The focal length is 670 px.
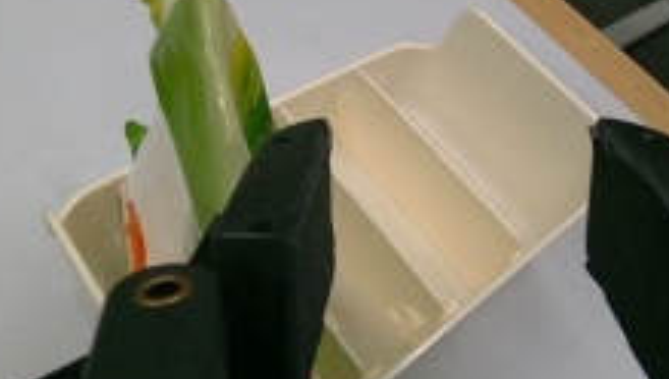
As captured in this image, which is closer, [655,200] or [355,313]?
[655,200]

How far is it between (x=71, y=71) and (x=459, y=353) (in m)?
0.264

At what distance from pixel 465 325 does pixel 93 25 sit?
27.9 centimetres

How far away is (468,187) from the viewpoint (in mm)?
321

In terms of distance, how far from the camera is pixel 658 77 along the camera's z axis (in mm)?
1574

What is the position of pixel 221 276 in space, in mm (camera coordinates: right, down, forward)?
(-12, 9, 73)

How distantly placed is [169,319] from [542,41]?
1.569ft

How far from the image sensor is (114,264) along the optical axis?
315 millimetres

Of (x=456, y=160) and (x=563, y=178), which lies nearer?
(x=563, y=178)

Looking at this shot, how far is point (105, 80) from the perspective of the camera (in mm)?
389

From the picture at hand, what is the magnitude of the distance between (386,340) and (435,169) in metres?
0.087

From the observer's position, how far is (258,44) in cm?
42.8

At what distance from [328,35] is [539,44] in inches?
6.56

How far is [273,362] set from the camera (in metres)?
0.076

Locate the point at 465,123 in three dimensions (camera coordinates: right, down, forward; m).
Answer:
(0.078, -0.039, 0.386)

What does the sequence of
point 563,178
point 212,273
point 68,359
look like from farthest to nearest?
point 563,178 > point 68,359 > point 212,273

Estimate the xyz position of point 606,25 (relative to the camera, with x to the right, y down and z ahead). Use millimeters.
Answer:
(715, -428, 1652)

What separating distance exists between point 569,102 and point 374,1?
0.196 meters

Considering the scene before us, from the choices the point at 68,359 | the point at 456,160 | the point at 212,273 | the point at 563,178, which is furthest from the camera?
the point at 456,160

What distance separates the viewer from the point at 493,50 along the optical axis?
1.147ft

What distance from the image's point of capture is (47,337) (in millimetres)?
313

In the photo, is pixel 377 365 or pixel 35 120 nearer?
pixel 377 365

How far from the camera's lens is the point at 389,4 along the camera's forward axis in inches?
18.71
